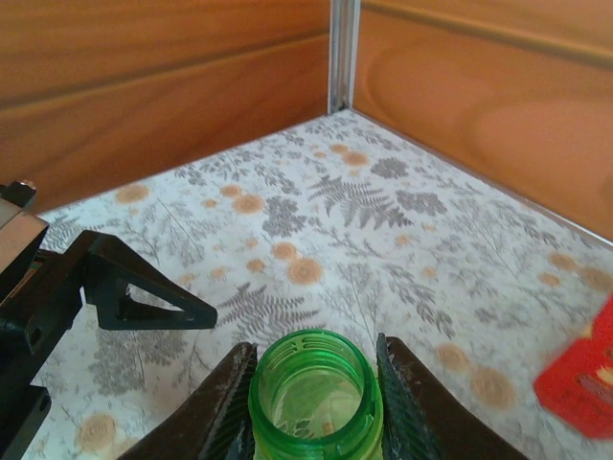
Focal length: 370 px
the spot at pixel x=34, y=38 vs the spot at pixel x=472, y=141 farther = the spot at pixel x=472, y=141
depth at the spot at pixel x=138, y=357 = 13.7 in
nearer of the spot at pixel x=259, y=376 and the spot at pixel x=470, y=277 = the spot at pixel x=259, y=376
